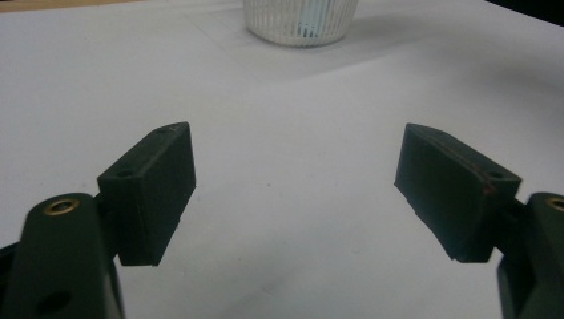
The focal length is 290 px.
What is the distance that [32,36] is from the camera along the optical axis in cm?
26.6

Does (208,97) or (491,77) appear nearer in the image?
(208,97)

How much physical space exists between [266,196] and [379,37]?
0.285 metres

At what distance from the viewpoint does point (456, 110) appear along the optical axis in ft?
0.846

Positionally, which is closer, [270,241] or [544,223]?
[544,223]

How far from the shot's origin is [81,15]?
0.311 m

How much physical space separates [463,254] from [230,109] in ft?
0.593

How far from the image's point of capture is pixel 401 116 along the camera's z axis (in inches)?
9.53

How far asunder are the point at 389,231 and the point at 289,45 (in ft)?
0.749

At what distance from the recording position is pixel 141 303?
12.2cm

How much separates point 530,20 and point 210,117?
577 millimetres

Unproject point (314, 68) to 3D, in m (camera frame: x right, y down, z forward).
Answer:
(0.033, -0.089, 0.283)

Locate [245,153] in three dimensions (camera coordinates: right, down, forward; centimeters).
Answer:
(-2.3, -0.4, 19.1)

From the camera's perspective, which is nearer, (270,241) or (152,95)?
(270,241)

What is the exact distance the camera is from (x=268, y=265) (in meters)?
0.140

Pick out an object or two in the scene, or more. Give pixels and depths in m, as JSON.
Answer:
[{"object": "basket", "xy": [299, 21], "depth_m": 0.285}]

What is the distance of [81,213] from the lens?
67 millimetres

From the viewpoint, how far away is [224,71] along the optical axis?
0.261 m
